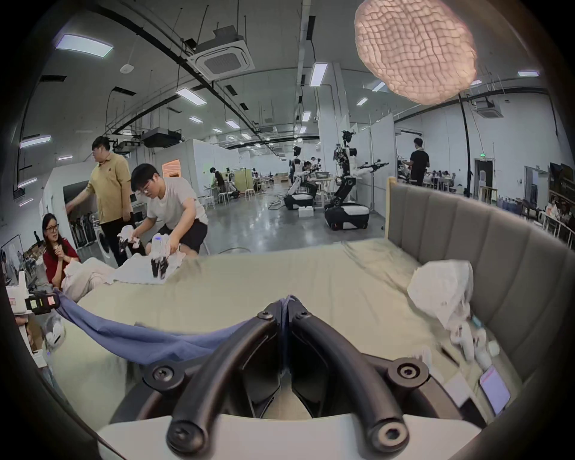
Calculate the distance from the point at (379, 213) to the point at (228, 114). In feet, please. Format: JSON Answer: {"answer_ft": 22.2}
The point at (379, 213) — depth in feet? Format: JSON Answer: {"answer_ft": 9.6}
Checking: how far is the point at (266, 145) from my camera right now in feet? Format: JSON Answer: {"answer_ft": 21.2}
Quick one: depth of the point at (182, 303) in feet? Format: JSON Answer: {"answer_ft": 1.9}
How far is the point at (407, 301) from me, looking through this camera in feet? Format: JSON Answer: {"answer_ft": 1.5}
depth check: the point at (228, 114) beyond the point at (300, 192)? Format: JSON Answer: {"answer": true}
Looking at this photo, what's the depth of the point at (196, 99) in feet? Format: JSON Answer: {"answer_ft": 10.6}
